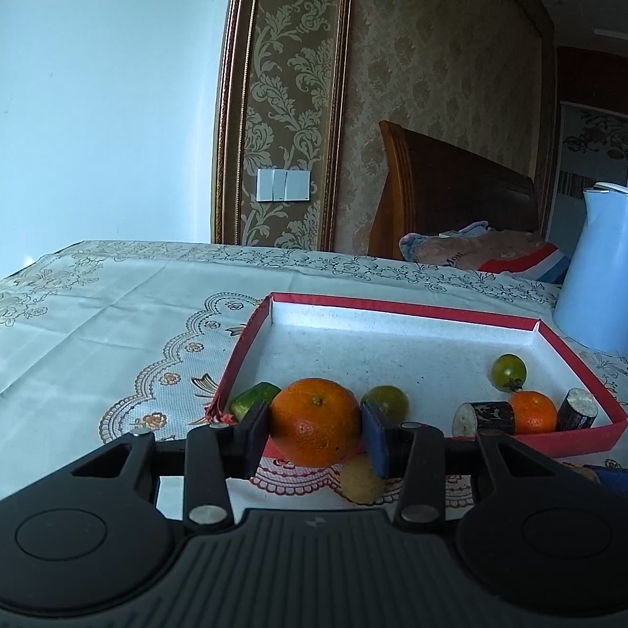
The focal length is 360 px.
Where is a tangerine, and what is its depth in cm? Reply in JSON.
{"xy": [314, 415], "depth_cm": 13.8}
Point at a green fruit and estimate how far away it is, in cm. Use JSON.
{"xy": [507, 371], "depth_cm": 28.0}
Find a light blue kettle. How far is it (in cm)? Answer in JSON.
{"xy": [607, 293], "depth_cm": 37.4}
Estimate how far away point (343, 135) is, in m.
1.061
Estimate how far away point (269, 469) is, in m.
0.207
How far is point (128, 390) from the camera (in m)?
0.256
